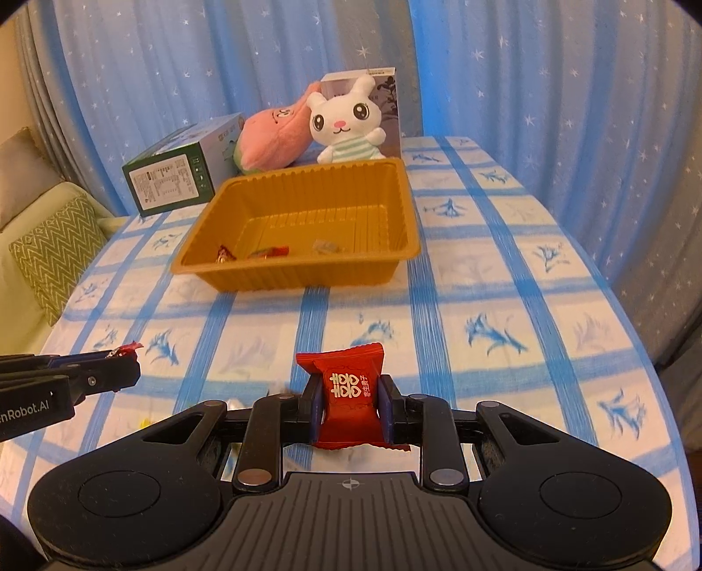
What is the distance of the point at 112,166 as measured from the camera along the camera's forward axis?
103.4cm

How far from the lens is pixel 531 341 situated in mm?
281

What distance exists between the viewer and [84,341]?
35.7cm

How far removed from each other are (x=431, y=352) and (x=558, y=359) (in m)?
0.126

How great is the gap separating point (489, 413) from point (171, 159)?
651mm

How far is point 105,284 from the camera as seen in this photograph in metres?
0.441

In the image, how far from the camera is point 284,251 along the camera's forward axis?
40.3cm

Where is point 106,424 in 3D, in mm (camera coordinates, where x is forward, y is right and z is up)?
(265, -263, -129)

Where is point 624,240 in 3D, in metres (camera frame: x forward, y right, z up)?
(0.731, 0.843, 0.194)

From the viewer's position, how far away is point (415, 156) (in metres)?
0.617

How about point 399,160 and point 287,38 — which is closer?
point 399,160

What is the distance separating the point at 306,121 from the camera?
1.813ft

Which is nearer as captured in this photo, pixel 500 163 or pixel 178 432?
pixel 178 432

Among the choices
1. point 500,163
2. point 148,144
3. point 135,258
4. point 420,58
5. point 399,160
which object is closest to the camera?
point 399,160

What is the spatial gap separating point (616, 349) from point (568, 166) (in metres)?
0.587

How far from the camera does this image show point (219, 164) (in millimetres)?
582

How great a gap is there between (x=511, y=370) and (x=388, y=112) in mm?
479

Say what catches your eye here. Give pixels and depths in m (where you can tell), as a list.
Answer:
- red square snack packet (349, 398): 0.129 m
- card box (386, 101): 0.500 m
- zigzag cushion (53, 246)
